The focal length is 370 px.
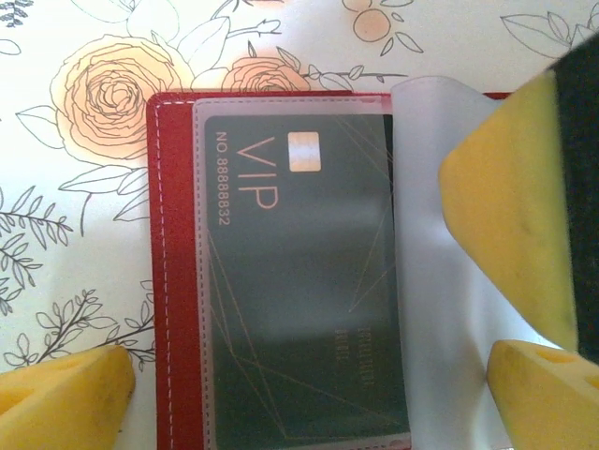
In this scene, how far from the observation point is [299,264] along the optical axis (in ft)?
0.31

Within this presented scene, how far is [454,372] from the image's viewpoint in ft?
0.30

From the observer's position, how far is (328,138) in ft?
0.33

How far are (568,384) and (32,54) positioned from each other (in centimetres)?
15.5

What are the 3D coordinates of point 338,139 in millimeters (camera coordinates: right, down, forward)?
(10, -24, 102)

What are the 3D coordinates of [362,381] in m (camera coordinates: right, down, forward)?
(0.015, 0.039, 0.092)

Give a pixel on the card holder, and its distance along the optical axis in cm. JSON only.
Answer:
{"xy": [160, 309], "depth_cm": 9.2}

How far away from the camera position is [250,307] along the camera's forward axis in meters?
0.09

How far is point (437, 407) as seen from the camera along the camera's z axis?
8.9 centimetres

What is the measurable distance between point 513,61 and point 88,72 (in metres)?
0.13

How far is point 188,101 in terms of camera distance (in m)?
0.10

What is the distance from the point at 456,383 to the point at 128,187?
101mm

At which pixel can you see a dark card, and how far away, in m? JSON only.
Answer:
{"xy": [299, 309], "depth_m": 0.094}

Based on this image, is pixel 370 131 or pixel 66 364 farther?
pixel 370 131

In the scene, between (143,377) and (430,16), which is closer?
(143,377)

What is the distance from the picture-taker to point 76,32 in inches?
4.22

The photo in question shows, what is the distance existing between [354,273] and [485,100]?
0.201ft

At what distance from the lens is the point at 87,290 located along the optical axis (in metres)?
0.10

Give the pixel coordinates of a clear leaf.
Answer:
[435, 309]

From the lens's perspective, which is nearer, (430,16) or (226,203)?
(226,203)
